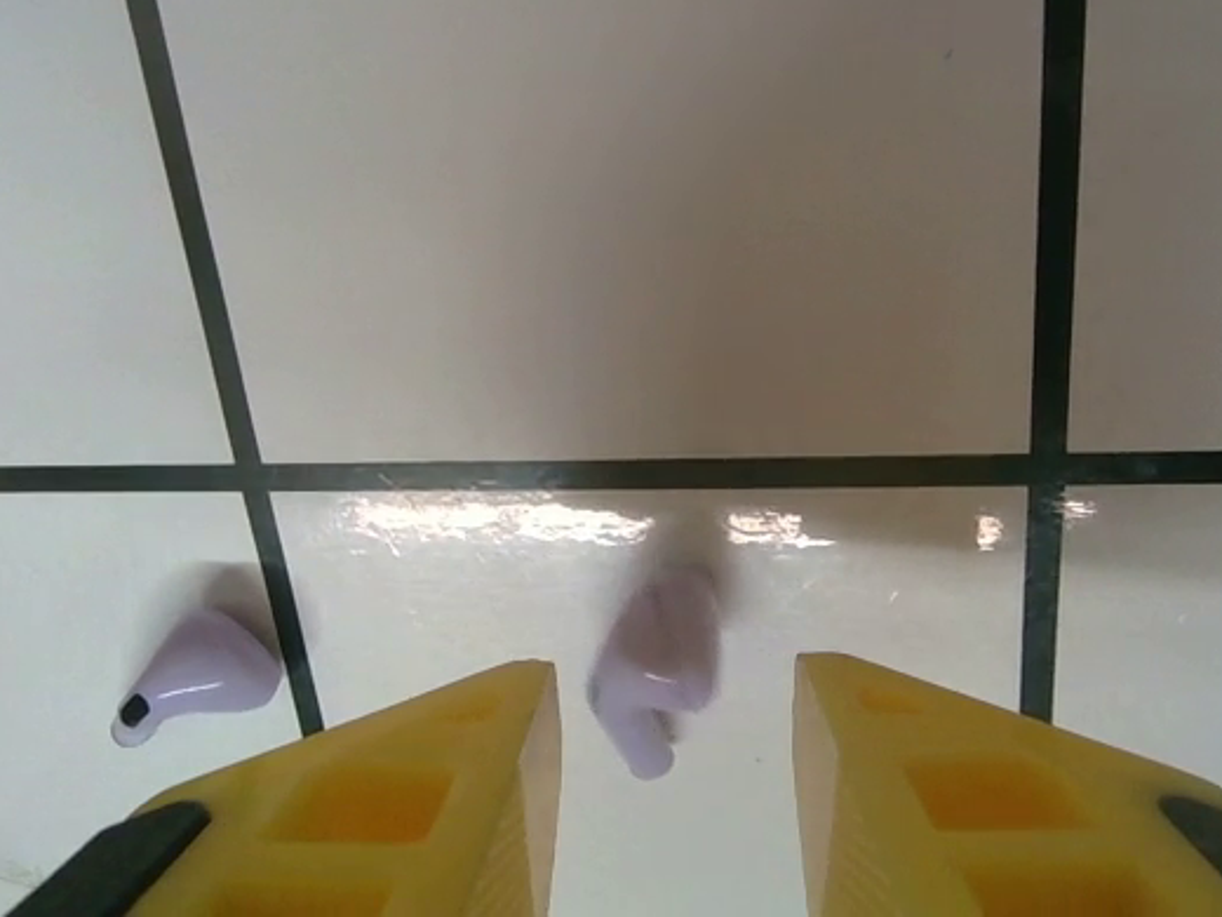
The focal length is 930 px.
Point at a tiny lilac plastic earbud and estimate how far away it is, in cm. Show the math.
Pixel: (210, 668)
Endpoints: (174, 628), (200, 711)
Apparent size = √((200 − 174)² + (711 − 628)²) = 87 px
Real size ≈ 1.2 cm
Distance = focal length × real size / apparent size = 930 × 1.2 / 87 = 12.8 cm
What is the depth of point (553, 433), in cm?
11.4
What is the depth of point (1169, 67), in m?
0.090
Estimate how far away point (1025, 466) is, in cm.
10.5
